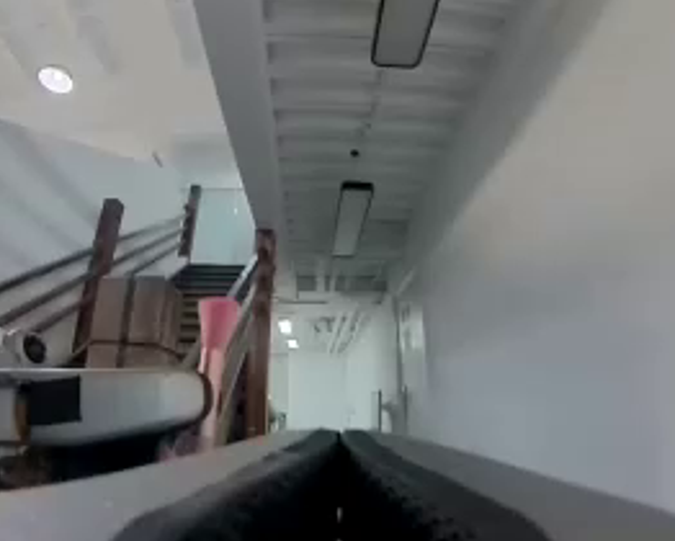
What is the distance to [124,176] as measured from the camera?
316.2cm

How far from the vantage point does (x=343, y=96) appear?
1.706 metres

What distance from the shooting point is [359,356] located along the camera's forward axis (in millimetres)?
3964

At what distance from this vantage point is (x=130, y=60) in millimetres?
2019

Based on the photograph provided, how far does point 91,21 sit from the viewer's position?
5.642ft

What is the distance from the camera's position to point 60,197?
2455mm

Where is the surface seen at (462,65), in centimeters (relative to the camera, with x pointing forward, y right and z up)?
(151.9, 54.9, 89.0)

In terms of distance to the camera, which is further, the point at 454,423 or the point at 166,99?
the point at 166,99

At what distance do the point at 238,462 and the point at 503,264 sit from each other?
1.560 meters

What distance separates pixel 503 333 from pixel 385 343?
7.446ft

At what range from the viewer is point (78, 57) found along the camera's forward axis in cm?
194.5

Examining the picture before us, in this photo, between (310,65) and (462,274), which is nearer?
(310,65)

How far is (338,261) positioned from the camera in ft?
11.410

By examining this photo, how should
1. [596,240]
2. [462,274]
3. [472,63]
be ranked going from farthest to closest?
[462,274] > [472,63] > [596,240]

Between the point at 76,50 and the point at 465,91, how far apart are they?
2.260m

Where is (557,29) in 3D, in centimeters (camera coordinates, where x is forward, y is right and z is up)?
(100.0, 70.4, 75.3)

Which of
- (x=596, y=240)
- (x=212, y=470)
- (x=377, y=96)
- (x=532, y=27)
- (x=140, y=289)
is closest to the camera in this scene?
(x=212, y=470)

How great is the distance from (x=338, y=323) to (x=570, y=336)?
10.372 ft

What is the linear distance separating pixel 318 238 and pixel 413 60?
2.058 meters

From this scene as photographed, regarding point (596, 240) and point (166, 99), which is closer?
point (596, 240)

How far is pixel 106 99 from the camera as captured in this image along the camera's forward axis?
230.1cm

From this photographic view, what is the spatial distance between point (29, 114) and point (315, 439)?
3.405 m

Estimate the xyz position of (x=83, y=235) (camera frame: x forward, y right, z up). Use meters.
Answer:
(2.591, -1.876, 0.226)
